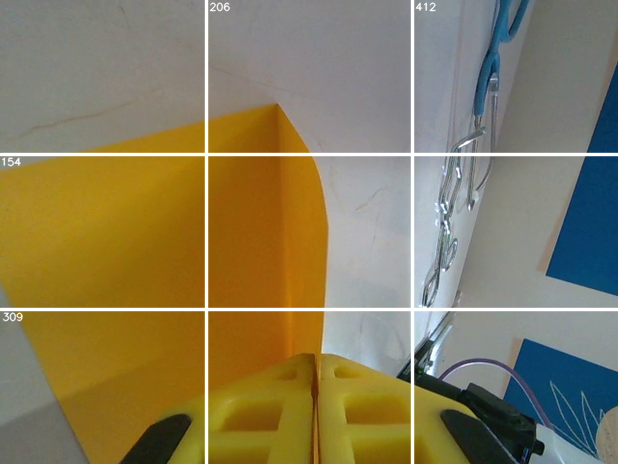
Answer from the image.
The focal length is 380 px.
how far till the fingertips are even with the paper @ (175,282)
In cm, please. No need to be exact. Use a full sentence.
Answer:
To be level with the paper @ (175,282), the gripper must still advance 3 cm.
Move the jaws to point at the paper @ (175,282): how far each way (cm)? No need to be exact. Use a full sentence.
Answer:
The sideways and vertical offset from the gripper's axis to the paper @ (175,282) is 5 cm to the left and 0 cm up.
